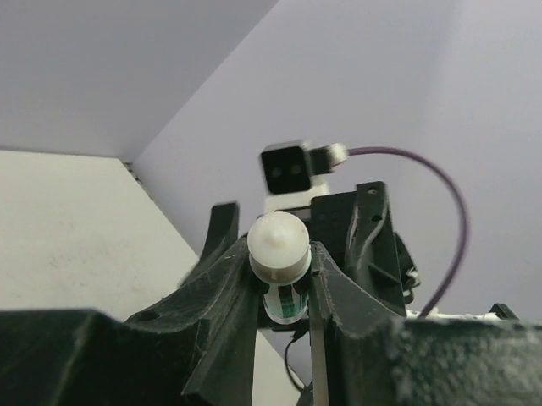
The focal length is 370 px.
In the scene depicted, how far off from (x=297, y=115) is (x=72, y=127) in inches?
18.59

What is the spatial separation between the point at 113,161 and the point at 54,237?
1.105 feet

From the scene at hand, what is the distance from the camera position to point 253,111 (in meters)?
0.893

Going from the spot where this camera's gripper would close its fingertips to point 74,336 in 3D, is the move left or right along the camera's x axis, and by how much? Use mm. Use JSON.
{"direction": "left", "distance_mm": 23}

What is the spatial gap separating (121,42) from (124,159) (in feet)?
1.190

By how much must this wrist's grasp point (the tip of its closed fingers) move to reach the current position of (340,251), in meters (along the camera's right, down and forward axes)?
(0.046, 0.017, 0.114)

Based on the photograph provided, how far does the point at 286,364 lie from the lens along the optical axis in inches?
32.26

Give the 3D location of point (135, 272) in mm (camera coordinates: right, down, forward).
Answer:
(-247, 129, 687)

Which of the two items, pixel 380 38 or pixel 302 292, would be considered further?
pixel 380 38

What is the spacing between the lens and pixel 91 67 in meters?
0.652

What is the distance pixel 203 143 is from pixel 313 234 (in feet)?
2.314

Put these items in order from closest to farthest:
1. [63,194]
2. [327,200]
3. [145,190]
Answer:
[327,200] → [63,194] → [145,190]

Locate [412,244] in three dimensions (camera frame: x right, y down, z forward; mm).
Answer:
(325, 94, 816)

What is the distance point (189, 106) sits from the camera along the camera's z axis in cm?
93.9

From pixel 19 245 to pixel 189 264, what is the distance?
34.6 centimetres

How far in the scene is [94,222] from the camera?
27.72 inches

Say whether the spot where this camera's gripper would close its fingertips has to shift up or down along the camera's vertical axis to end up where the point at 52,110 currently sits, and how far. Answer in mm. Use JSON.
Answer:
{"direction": "up", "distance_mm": 183}

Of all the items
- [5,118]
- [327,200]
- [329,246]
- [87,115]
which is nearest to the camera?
[329,246]

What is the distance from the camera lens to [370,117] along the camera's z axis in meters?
0.821

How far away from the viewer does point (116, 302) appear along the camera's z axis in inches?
23.84

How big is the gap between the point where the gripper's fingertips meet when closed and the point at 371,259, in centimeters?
10.7

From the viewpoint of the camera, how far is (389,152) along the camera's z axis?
812 millimetres

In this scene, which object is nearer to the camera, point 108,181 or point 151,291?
point 151,291

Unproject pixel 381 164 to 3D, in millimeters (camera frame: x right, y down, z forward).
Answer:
(253, -88, 822)

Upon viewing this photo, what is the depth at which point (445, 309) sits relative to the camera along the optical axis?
31.49 inches

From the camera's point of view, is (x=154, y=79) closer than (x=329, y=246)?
No

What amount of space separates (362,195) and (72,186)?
64.8 cm
